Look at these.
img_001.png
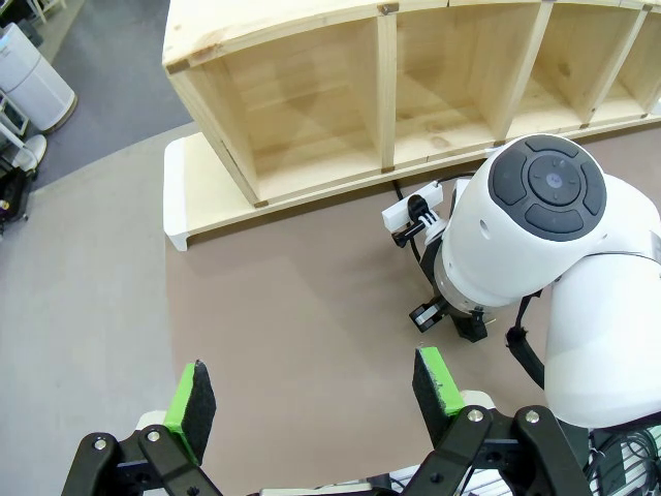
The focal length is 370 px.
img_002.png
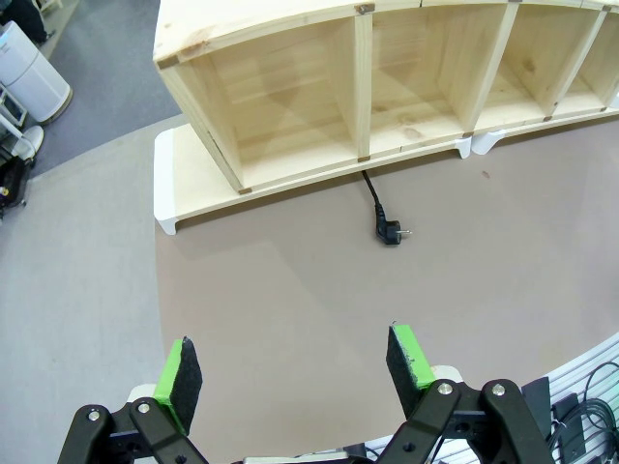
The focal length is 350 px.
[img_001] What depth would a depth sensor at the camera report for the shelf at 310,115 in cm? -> 57.3
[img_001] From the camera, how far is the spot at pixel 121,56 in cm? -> 158.1
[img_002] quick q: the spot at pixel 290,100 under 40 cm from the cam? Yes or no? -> no
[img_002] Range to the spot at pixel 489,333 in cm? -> 47.1
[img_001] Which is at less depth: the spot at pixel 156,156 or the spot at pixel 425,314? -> spot at pixel 425,314
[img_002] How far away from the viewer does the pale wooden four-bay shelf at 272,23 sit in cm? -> 28.9
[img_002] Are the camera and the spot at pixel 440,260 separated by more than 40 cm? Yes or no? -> yes
